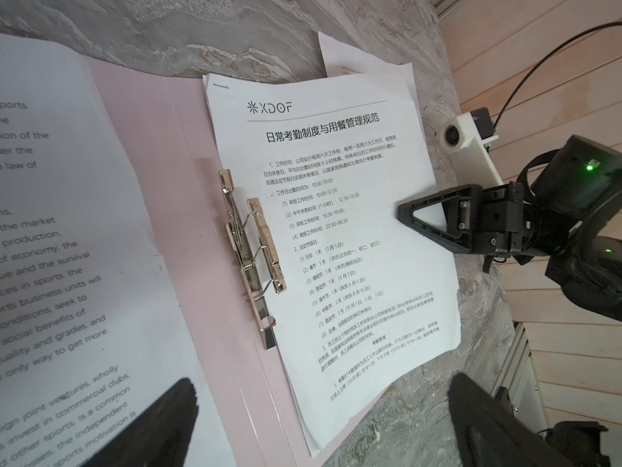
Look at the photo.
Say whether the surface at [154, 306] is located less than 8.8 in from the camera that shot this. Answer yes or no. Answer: yes
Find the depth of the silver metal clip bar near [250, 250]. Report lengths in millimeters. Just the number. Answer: 201
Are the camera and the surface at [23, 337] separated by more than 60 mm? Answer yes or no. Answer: yes
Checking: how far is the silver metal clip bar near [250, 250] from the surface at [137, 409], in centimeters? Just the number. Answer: 10.9
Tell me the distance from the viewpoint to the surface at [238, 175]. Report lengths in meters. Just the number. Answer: 0.210
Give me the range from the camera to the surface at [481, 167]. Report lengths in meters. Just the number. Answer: 0.271
